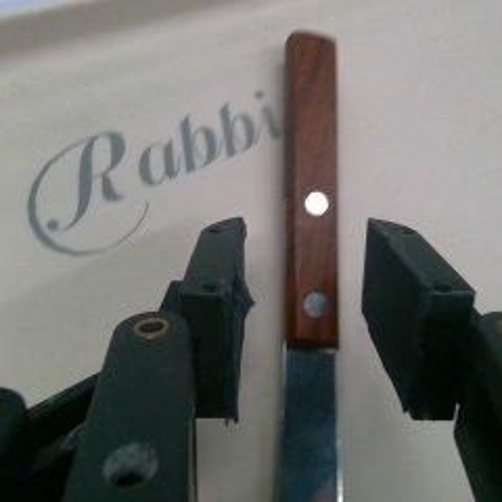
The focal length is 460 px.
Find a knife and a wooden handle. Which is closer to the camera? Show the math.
Knife: pixel (310, 444), depth ~ 10.3 cm
Wooden handle: pixel (310, 65), depth ~ 13.1 cm
Compare the depths: 10.3 < 13.1
Closer: knife
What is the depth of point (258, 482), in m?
0.103
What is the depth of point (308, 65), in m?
0.132
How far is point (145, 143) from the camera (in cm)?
12.6
